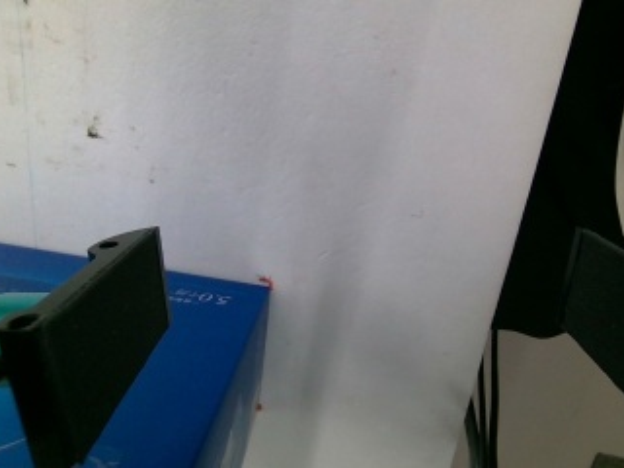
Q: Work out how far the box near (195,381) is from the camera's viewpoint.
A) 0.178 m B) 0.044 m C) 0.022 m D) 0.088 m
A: A
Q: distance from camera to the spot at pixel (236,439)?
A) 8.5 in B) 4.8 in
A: A
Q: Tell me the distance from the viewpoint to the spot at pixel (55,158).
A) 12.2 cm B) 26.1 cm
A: B
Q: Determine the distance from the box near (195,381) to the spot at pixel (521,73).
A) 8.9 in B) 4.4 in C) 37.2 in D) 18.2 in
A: A
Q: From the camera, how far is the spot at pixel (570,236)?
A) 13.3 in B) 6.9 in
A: A
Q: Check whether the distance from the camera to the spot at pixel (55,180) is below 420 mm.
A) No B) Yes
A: B
